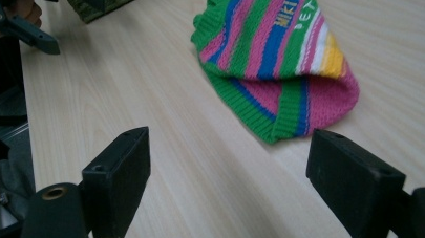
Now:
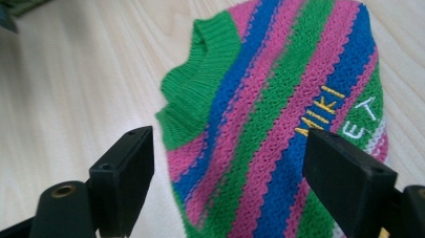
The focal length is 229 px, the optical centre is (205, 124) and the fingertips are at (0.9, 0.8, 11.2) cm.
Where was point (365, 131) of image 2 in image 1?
[310, 15]
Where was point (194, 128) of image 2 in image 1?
[218, 27]
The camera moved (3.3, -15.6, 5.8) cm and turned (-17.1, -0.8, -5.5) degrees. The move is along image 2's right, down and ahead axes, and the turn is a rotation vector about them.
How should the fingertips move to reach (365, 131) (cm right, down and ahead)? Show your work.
Match in image 1: (310, 15)
Lens distortion: small
With the camera's turn undone = (310, 15) rotated by (17.1, 0.8, 5.5) degrees = (353, -73)
Disparity in y = -73 − 131 = -204 px
Pixels from centre = -73 − 124 = -197 px
Depth = (focal length × move down − pixels from centre × move ahead) ÷ disparity = (229 × (-15.6) − (-197) × 5.8) ÷ (-204) = (-3572.4 − (-1142.6)) ÷ (-204) = -2429.8 ÷ (-204) = 11.9 cm
Right of the camera = (x − centre x) × depth ÷ focal length = (365 − 205) × 11.9 ÷ 229 = 8.3 cm
Down from the camera = (y − centre y) × depth ÷ focal length = (131 − 124) × 11.9 ÷ 229 = 0.4 cm
Offset = (right, down, depth) − fingertips = (8.3, 0.4, 11.9) − (0.9, 0.8, 11.2) = (7.4, -0.4, 0.7) cm
Would the fingertips close on that exact spot? no
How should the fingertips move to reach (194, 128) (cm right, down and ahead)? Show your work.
Match in image 1: (218, 27)
Lens distortion: small
With the camera's turn undone = (218, 27) rotated by (17.1, 0.8, 5.5) degrees = (239, -66)
Disparity in y = -66 − 128 = -194 px
Pixels from centre = -66 − 124 = -190 px
Depth = (focal length × move down − pixels from centre × move ahead) ÷ disparity = (229 × (-15.6) − (-190) × 5.8) ÷ (-194) = (-3572.4 − (-1102)) ÷ (-194) = -2470.4 ÷ (-194) = 12.7 cm
Right of the camera = (x − centre x) × depth ÷ focal length = (194 − 205) × 12.7 ÷ 229 = -0.6 cm
Down from the camera = (y − centre y) × depth ÷ focal length = (128 − 124) × 12.7 ÷ 229 = 0.2 cm
Offset = (right, down, depth) − fingertips = (-0.6, 0.2, 12.7) − (0.9, 0.8, 11.2) = (-1.5, -0.6, 1.5) cm
Would the fingertips close on that exact spot? no
